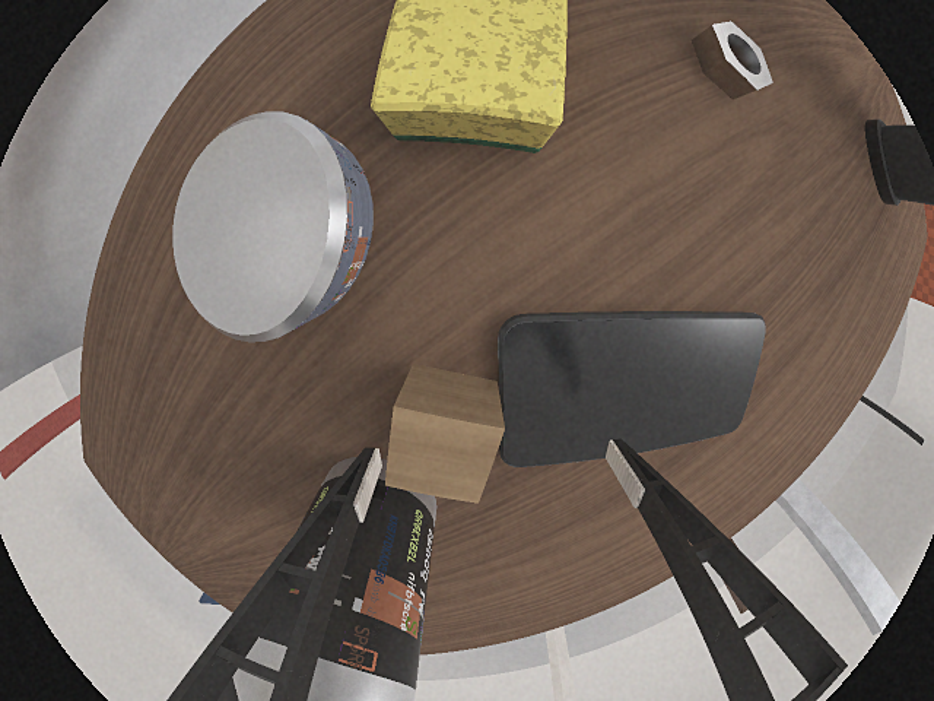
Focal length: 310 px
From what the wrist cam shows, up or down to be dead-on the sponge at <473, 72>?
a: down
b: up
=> b
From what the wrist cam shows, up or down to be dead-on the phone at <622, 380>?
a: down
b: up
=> b
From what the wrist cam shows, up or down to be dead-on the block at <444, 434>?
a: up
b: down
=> a
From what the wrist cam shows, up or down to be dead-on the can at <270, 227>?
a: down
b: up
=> b
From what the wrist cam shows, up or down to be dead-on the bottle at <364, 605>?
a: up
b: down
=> b
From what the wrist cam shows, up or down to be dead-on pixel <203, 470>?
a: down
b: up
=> a
